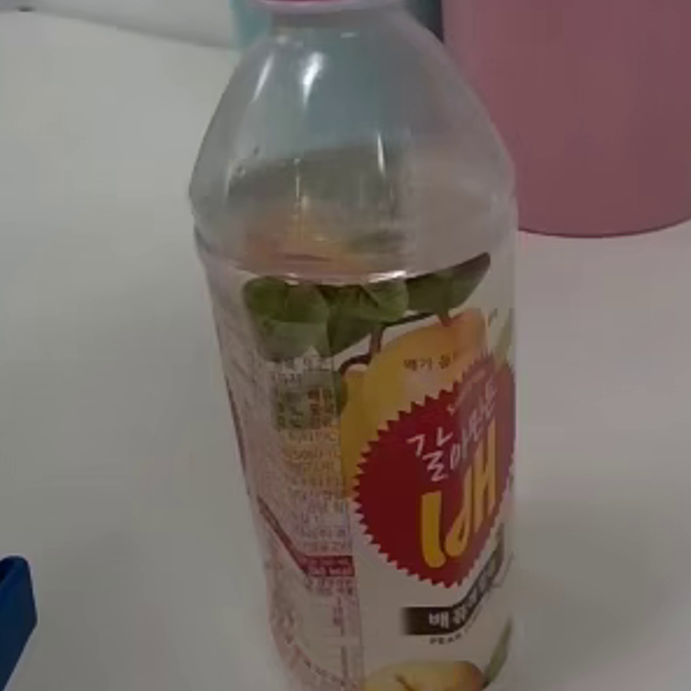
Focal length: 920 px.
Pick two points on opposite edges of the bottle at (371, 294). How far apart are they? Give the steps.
Actual span ≈ 6.1 cm
Opposite edges: (214, 307), (510, 284)
Span in the image = √((510 - 214)² + (307 - 284)²) = 297 px
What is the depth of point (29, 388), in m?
0.391
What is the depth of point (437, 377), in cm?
18.3
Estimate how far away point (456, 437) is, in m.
0.192
